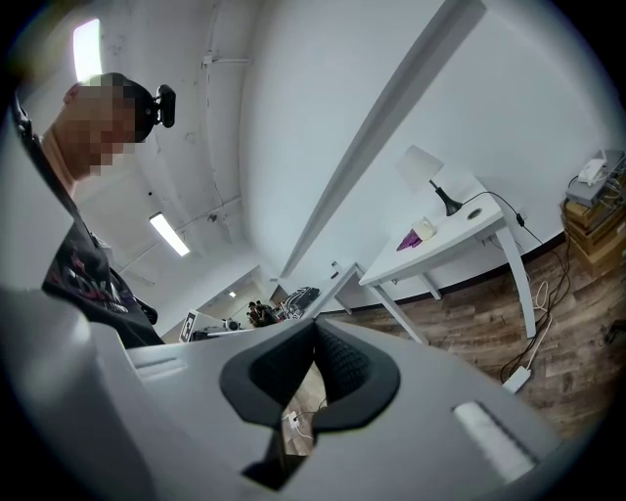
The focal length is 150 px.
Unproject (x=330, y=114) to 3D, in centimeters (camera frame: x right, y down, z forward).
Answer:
(9.8, -94.0, 84.7)

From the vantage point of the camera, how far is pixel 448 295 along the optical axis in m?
1.011

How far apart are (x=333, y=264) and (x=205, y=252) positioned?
3376mm

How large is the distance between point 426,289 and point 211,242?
4.287 m

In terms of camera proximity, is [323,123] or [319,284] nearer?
[323,123]

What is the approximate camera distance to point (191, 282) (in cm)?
294.6

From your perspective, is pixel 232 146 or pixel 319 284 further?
pixel 319 284

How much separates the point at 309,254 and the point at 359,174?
4.874 feet

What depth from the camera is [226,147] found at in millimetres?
1712

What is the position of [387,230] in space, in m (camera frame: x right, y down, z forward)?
(0.619, -0.139, 1.203)

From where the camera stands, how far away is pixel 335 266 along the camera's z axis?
194.1cm

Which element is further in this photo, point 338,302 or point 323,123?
point 338,302

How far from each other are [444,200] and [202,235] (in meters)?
3.942

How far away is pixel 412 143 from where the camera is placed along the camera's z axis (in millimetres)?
732

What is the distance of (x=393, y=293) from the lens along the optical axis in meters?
1.512

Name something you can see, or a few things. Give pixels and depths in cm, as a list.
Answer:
- lamp (428,174): 50.1 cm

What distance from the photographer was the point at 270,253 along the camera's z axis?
125.12 inches

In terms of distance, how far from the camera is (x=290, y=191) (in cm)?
161.0
